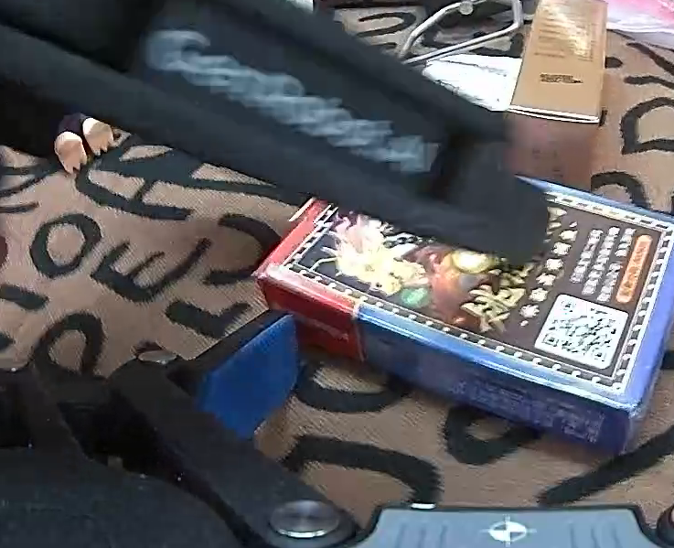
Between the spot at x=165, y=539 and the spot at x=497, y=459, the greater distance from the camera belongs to the spot at x=497, y=459.
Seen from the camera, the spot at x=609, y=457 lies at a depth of 0.13 m.
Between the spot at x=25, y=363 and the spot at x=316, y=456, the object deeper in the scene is the spot at x=25, y=363.
